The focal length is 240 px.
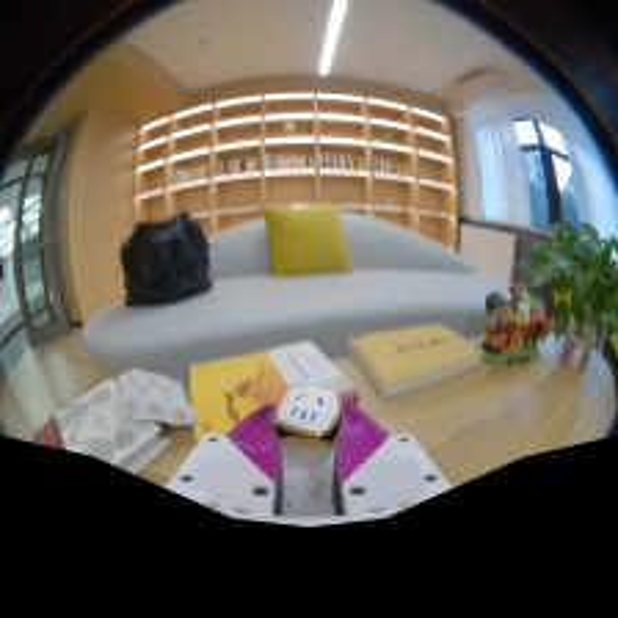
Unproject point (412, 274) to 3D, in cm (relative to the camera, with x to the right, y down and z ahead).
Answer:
(53.1, -17.3, 115.9)

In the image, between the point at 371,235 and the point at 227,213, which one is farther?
the point at 227,213

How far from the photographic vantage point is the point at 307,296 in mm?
840

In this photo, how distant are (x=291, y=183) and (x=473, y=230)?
7.052 feet

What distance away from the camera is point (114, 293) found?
186.1 cm

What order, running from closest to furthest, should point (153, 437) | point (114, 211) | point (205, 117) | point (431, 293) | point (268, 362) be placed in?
1. point (153, 437)
2. point (268, 362)
3. point (431, 293)
4. point (114, 211)
5. point (205, 117)

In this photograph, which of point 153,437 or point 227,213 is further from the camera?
point 227,213

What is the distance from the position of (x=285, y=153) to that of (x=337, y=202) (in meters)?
0.813

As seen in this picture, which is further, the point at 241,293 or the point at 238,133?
the point at 238,133

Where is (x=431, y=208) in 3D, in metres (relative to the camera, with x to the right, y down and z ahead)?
(1.550, -1.264, 2.587)

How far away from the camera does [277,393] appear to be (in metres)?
0.281

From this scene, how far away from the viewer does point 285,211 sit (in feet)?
3.564

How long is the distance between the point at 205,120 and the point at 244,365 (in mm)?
2920

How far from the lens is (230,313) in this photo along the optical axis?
703mm

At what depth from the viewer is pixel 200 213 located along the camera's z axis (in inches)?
90.17

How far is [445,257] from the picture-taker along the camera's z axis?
1.250 metres

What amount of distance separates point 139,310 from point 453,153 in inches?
131.53

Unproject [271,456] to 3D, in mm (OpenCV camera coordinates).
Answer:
(-15, 59, 81)

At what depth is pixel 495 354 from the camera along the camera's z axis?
1.085ft

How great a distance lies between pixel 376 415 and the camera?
26.1 cm

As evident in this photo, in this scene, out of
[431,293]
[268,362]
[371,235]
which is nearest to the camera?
[268,362]

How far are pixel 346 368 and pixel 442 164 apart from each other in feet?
10.471

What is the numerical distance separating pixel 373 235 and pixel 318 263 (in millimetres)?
377
